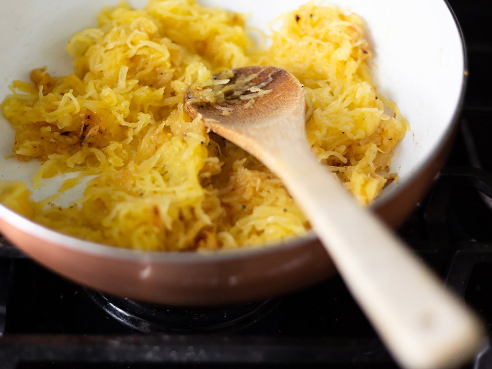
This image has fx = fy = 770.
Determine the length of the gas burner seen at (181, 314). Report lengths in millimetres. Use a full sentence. The longest visible dimension of the gas burner seen at (181, 314) is 89 millimetres.
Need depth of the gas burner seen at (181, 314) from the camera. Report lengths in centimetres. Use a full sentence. The distance between the lens and the gas burner seen at (181, 314) is 36.1 centimetres.
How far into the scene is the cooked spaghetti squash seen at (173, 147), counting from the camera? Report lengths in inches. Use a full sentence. The cooked spaghetti squash seen at (173, 147) sits 14.7 inches from the camera.
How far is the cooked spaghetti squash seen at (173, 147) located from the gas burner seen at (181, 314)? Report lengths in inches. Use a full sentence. The vector from the cooked spaghetti squash seen at (173, 147) to the gas burner seen at (181, 314) has a length of 3.2 inches.
